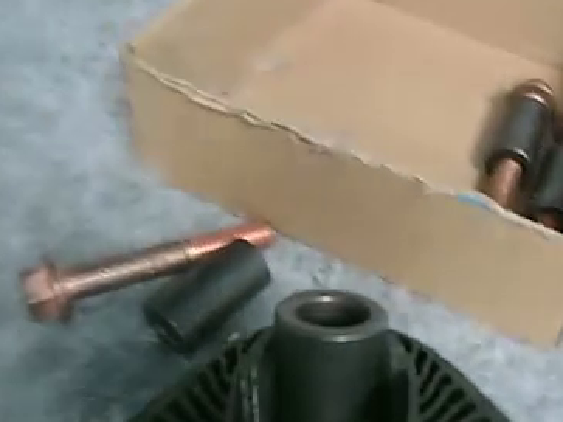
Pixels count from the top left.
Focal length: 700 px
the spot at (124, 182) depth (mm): 245
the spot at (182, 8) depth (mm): 226
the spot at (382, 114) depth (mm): 277
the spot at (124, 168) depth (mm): 249
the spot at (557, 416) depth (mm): 194
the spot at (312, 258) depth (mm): 227
